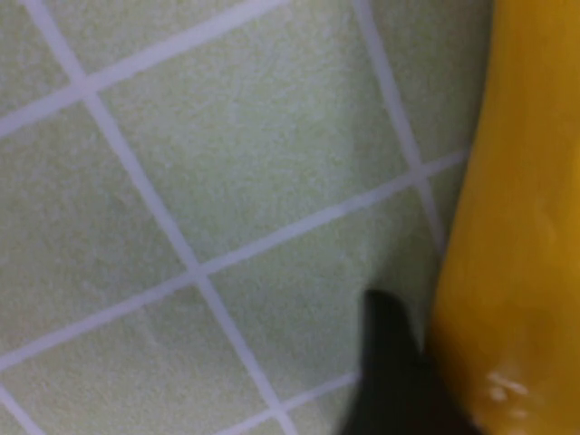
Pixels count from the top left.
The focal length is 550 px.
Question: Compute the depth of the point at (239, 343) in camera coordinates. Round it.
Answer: The camera is 12 cm from the point at (239, 343).

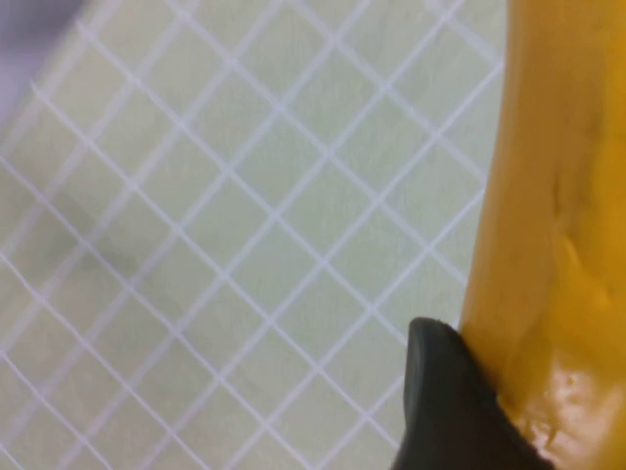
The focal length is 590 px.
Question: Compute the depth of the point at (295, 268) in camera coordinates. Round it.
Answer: The camera is 36 cm from the point at (295, 268).

